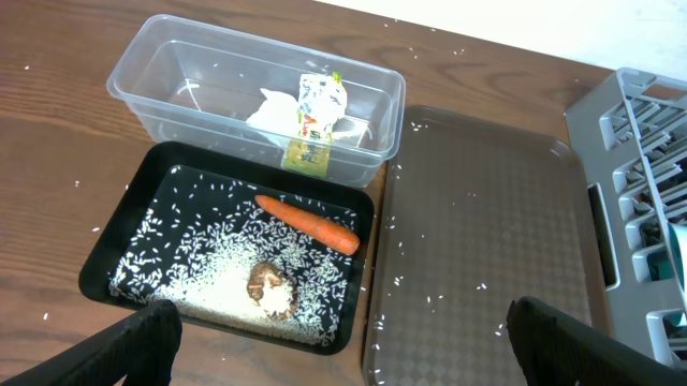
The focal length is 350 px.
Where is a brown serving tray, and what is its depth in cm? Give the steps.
Location: (487, 237)
Opposite edges: (379, 243), (601, 272)
Size in pixels = sqrt((601 - 379)^2 + (272 - 243)^2) = 224 px
Real size: about 29.8 cm
Depth = focal length * real size / size in pixels = 350 * 29.8 / 224 = 46.6 cm
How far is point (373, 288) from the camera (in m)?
0.406
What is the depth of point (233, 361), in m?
0.354
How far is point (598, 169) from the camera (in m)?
0.497
